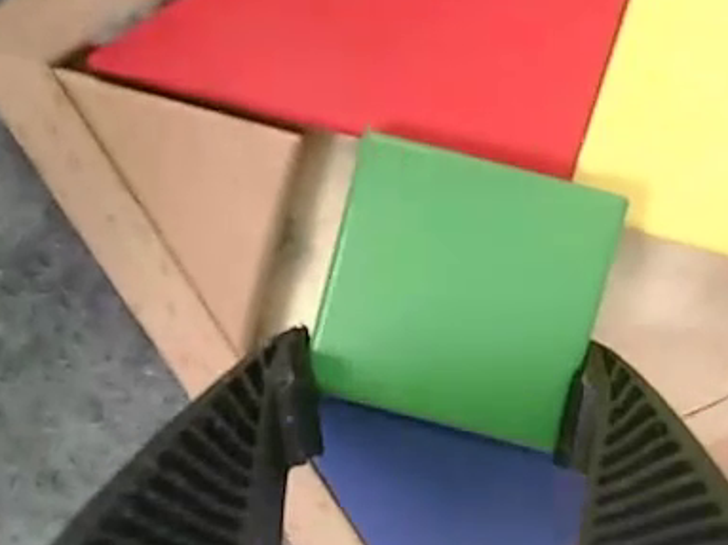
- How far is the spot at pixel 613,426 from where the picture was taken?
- Looks like 10.4cm.
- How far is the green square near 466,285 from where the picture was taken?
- Looks like 11.5cm.
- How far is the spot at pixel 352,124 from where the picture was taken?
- Looks like 12.0cm.
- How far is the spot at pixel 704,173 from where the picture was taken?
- Looks like 11.9cm.
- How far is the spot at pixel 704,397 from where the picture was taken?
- Looks like 13.1cm.
